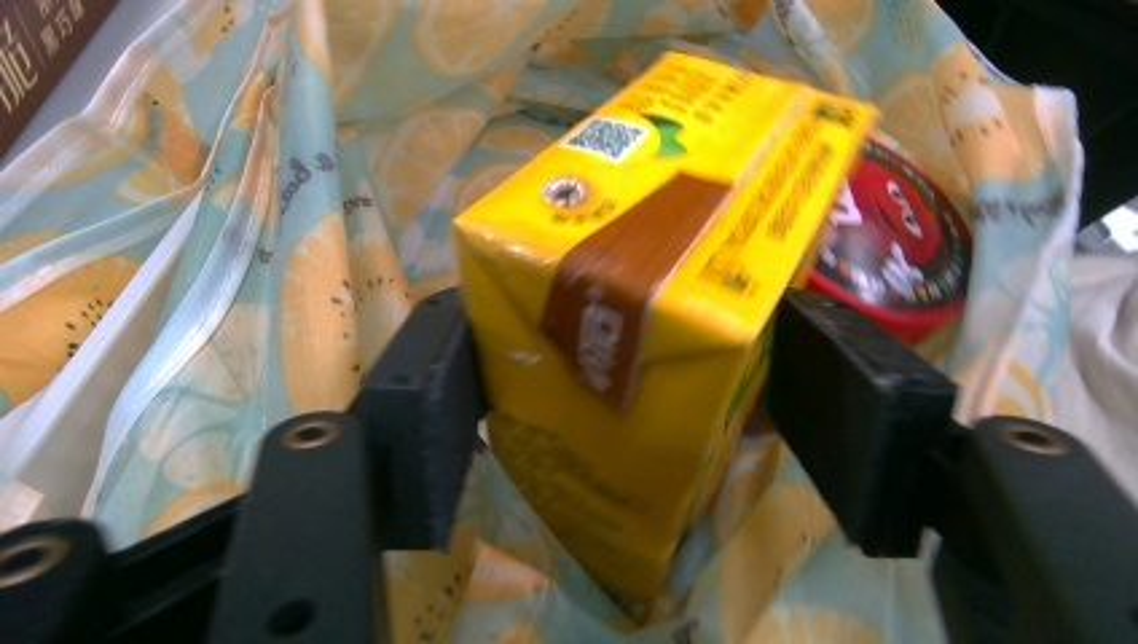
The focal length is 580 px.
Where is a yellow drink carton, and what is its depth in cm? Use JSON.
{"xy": [645, 269], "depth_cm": 6.8}
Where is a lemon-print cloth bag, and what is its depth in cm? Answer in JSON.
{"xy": [242, 269], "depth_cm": 11.9}
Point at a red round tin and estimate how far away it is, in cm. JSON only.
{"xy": [900, 229], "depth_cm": 14.6}
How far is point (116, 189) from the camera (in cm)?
13.6
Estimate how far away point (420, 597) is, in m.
0.09
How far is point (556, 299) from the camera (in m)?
0.07
